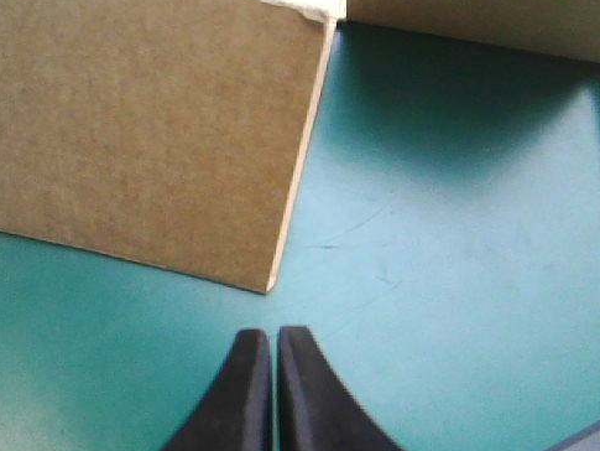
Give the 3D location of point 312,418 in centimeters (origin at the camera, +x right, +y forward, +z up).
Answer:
(0.2, 8.4, -2.6)

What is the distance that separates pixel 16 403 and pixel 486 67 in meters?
0.201

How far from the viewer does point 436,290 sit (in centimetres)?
21.2

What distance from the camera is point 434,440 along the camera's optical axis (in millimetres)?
201

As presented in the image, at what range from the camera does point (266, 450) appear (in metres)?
0.089

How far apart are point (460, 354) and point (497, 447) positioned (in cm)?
3.0

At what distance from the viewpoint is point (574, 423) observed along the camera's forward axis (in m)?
0.207

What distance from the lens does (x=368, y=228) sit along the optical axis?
0.215 m

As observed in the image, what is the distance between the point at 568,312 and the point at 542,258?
0.020 m

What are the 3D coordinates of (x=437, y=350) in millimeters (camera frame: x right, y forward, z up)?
(45, 208, -41)

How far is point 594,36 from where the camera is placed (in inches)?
8.41

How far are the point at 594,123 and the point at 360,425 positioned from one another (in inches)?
7.51

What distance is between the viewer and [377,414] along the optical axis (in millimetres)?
201

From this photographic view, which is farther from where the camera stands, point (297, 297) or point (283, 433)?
point (297, 297)

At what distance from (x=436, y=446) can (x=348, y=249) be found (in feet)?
0.225

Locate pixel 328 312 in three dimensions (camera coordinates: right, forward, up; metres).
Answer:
(0.009, 0.207, -0.029)

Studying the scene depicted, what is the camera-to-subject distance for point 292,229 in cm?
21.2

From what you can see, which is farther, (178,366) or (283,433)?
(178,366)

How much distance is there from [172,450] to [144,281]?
0.133 metres

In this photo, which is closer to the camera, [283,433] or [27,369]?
[283,433]

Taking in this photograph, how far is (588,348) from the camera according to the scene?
213 millimetres
